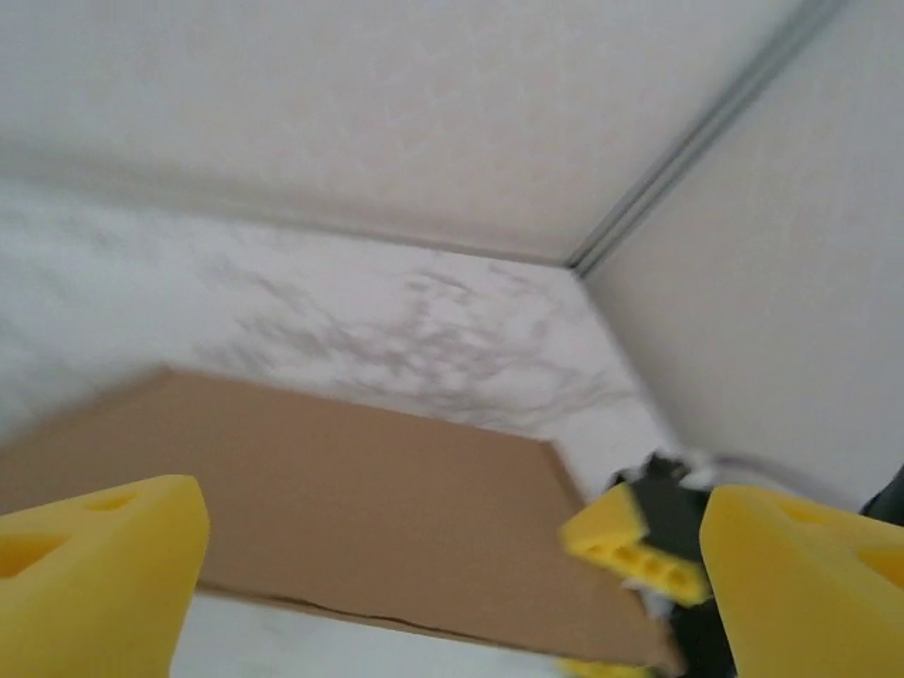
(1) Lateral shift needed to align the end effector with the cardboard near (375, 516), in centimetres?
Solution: 3.6 centimetres to the left
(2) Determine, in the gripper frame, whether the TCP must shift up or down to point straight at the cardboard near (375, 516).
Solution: Down
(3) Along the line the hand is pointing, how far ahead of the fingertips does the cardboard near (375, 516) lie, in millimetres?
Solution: Around 105 millimetres
